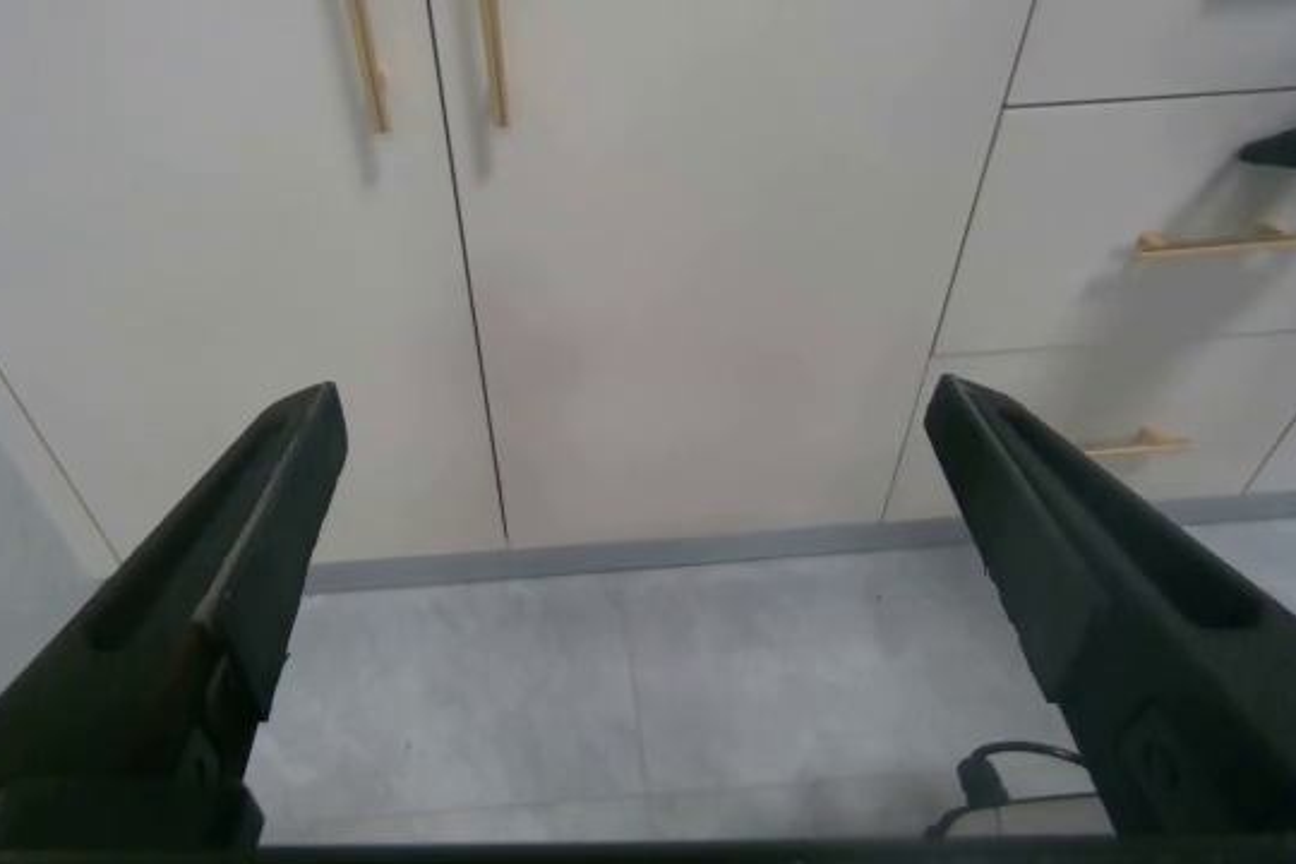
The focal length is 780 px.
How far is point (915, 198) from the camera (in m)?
0.616
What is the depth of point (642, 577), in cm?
95.2
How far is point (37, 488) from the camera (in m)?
0.728
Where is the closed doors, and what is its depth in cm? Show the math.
Location: (728, 265)
Edge pixels: (474, 272), (951, 272)
Size in pixels = 951 − 474 = 477 px
True size ≈ 40.5 cm
Distance from the camera = focal length × true size / size in pixels = 780 × 40.5 / 477 = 66.2 cm
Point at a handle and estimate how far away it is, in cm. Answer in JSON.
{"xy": [1227, 243], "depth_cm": 66.7}
